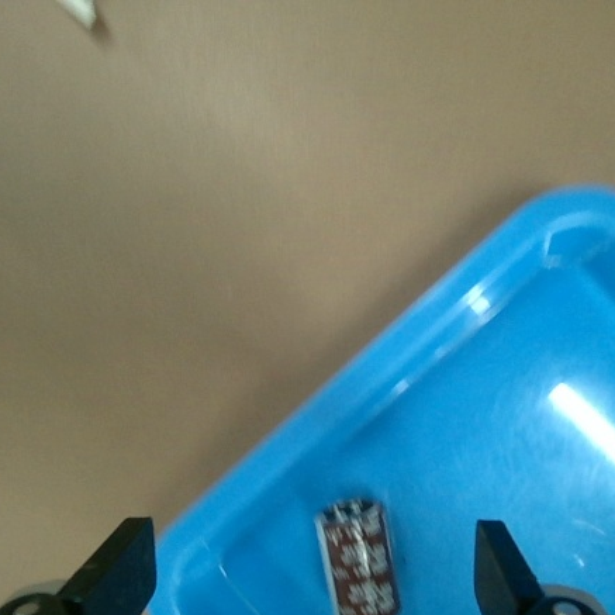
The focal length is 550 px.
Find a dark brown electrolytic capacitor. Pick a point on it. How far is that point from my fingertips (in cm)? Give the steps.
Where the fingertips would meet: pixel (315, 550), depth ≈ 16.4 cm
Dark brown electrolytic capacitor: pixel (352, 531), depth ≈ 22.1 cm
Forward = object depth - fingertip depth = 22.1 - 16.4 = 5.7 cm
Right of the fingertips ≈ 1.2 cm
Down from the fingertips ≈ 1.4 cm
Straight-line distance = √(forward² + right² + down²) = √(5.7² + 1.2² + 1.4²) = 6.0 cm
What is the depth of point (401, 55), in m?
0.243
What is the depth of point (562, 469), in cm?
23.9
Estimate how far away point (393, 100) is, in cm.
24.3
